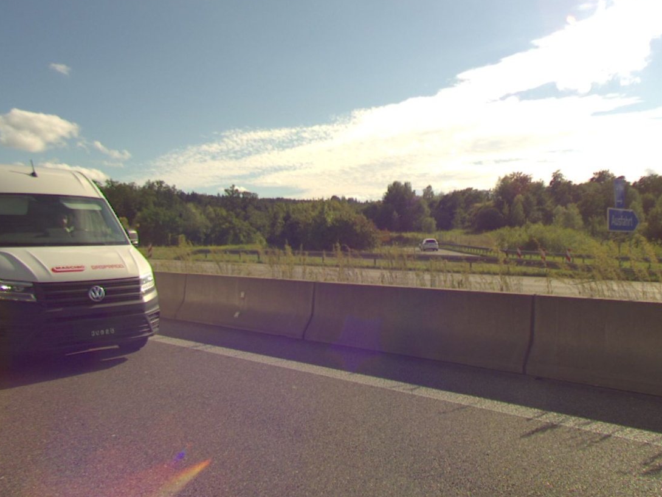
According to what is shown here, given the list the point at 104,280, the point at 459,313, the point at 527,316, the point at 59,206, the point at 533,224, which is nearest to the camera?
the point at 527,316

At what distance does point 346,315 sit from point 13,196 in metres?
5.16

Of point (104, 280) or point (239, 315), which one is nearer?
point (104, 280)

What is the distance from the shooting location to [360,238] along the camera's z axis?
52970 mm

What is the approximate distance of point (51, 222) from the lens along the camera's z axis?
10271 millimetres

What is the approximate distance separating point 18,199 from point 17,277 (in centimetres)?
193

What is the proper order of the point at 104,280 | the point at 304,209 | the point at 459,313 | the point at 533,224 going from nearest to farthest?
the point at 459,313 → the point at 104,280 → the point at 533,224 → the point at 304,209

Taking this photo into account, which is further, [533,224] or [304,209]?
[304,209]

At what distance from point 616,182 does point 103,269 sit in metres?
22.2

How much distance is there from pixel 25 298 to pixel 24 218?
2.35m

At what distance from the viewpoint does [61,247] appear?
28.7 feet

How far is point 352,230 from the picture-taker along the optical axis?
52622mm

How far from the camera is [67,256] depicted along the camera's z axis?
8531 millimetres

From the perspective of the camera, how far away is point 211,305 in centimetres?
1075

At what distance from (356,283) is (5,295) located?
14.3ft

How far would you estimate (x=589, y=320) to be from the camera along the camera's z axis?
6020mm

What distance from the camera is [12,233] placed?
9.79 meters

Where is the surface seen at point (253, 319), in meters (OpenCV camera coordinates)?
(-1.20, 1.09, 9.78)

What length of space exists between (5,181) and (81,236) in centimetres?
141

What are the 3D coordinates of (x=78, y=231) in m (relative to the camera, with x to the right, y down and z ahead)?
(-3.80, -0.26, 9.50)

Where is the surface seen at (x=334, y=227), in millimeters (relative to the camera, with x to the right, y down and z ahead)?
(352, -1806, 52766)

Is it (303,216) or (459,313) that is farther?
(303,216)

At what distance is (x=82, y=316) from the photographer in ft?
27.0
